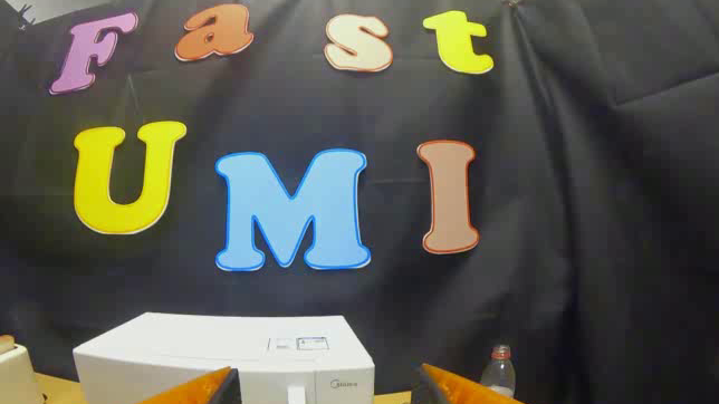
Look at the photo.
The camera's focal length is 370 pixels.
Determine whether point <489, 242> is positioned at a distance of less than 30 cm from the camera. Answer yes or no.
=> No.
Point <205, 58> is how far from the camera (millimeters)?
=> I'd estimate 868 mm.
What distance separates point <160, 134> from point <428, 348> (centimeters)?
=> approx 88.1 cm
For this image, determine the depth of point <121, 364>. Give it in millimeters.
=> About 337 mm.
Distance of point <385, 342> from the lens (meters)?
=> Approximately 0.770 m.
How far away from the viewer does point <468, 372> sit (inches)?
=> Somewhere near 29.9 in.
